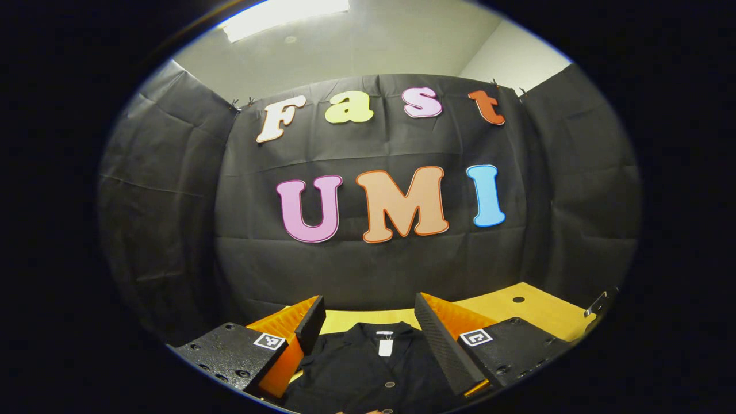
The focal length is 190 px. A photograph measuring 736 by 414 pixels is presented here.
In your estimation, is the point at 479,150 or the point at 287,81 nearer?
the point at 479,150

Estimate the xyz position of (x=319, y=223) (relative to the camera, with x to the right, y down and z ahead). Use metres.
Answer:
(-0.194, 0.066, 0.705)

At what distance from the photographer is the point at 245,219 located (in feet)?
2.399

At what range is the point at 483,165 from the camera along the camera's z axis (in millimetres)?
653

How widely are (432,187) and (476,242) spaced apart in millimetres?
311

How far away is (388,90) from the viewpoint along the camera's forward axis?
731mm

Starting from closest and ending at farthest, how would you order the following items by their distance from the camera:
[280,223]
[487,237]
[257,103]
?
1. [487,237]
2. [280,223]
3. [257,103]

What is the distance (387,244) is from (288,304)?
0.552 metres

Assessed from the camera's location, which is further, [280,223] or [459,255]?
[280,223]

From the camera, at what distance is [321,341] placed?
38.9 centimetres

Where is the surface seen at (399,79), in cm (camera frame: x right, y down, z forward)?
(17.3, -80.4, 73.6)

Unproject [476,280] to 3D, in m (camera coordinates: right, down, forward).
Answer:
(0.452, 0.338, 0.608)

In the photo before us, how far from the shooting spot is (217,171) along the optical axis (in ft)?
2.457

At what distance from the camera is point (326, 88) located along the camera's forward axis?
0.778 m

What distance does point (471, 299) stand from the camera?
1.815ft

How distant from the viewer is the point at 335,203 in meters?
0.696

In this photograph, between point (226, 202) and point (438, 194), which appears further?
point (226, 202)

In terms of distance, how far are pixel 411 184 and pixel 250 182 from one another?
29.51 inches

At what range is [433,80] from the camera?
0.712 m

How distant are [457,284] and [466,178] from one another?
496mm

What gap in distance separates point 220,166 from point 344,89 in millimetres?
848

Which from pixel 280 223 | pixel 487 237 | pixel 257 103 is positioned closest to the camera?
pixel 487 237

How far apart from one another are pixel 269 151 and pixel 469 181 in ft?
3.041
